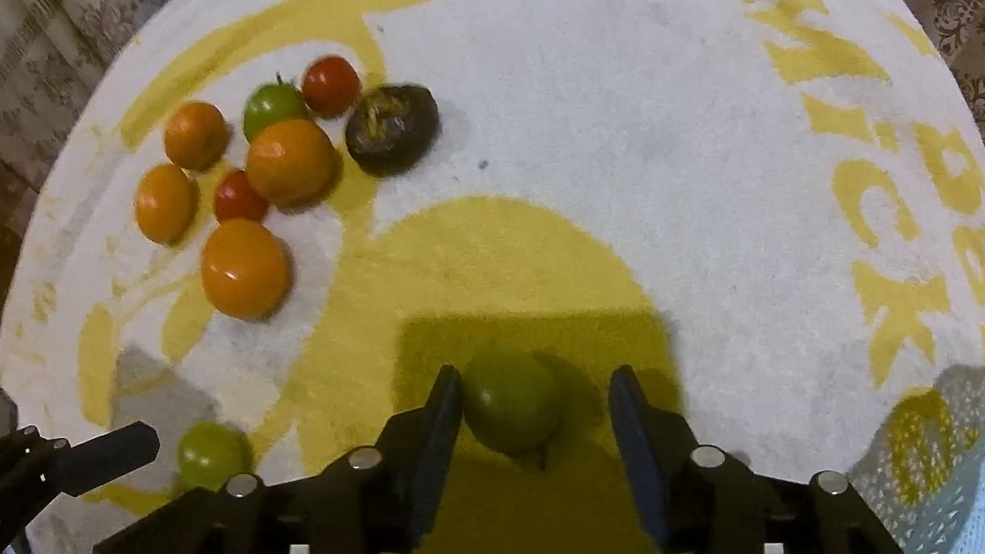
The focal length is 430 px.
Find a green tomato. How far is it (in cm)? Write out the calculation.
Location: (511, 397)
Endpoints: (464, 402), (559, 398)
Size in the image = sqrt((559 - 464)^2 + (402 - 398)^2) = 95 px
Actual size: about 2.7 cm
Distance from the camera = focal length * actual size / size in the image = 430 * 2.7 / 95 = 12.2 cm
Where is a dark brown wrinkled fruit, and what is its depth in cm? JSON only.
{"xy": [392, 124], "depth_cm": 14.9}
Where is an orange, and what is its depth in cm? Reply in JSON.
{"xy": [246, 271], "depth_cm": 12.9}
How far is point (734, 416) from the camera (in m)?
0.118
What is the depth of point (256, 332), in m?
0.147
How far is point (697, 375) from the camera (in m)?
0.124
